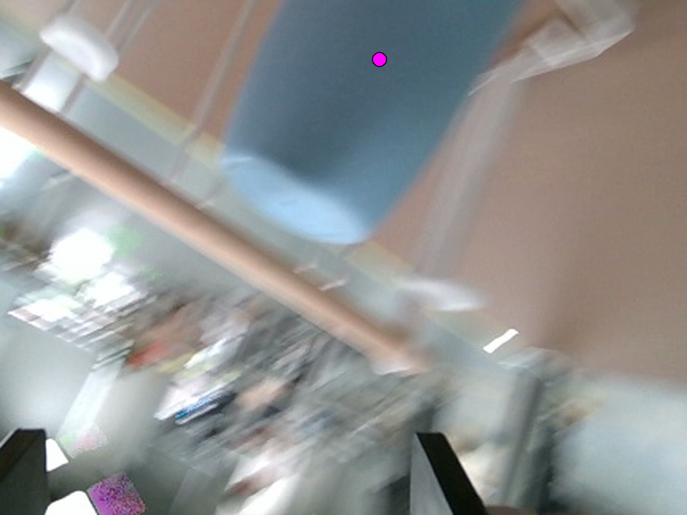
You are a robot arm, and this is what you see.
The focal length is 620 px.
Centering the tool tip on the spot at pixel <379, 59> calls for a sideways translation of 46 millimeters to the right.
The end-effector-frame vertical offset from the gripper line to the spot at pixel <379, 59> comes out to 108 millimeters up.
